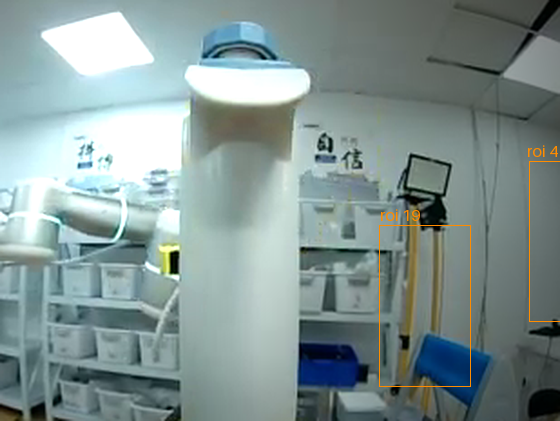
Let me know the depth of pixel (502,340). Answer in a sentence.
From the viewpoint of this photo, pixel (502,340) is 254cm away.

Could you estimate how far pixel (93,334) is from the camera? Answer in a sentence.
Along the camera's viewing axis, pixel (93,334) is 230cm out.

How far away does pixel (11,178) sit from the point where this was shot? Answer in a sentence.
Measured from the camera, pixel (11,178) is 300cm away.

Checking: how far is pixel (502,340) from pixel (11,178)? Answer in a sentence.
Going straight from pixel (502,340) to pixel (11,178) covers 454cm.

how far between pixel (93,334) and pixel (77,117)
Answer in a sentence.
The actual distance between pixel (93,334) and pixel (77,117) is close to 199cm.

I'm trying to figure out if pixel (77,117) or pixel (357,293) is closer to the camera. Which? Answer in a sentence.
In the comparison between pixel (77,117) and pixel (357,293), the closer to the camera is pixel (357,293).

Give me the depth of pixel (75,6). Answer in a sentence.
The distance between the camera and pixel (75,6) comes out to 180cm.

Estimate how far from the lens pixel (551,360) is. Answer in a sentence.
The distance between the lens and pixel (551,360) is 183cm.

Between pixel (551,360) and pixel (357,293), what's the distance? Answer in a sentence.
Pixel (551,360) and pixel (357,293) are 138cm apart.

